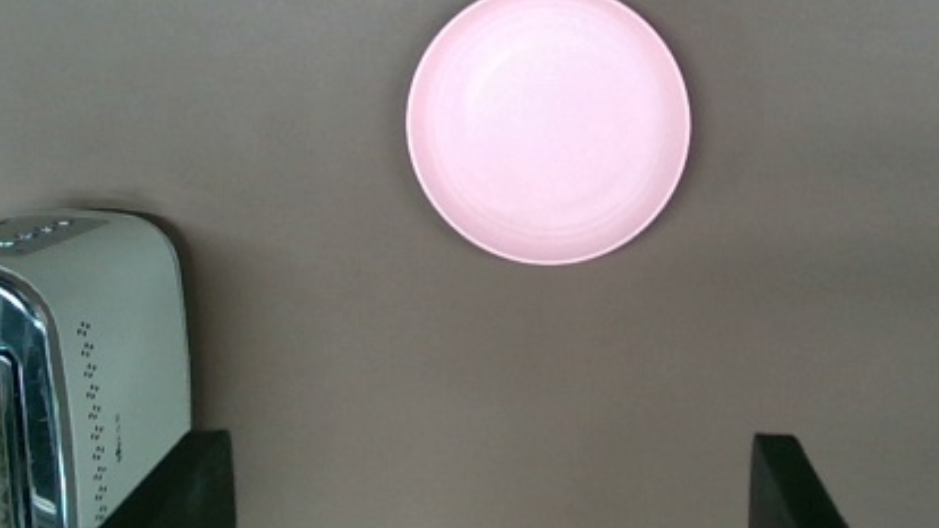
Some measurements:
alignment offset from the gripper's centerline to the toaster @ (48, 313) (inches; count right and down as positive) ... -11, 2
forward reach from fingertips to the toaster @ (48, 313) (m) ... 0.33
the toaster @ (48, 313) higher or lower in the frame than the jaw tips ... higher
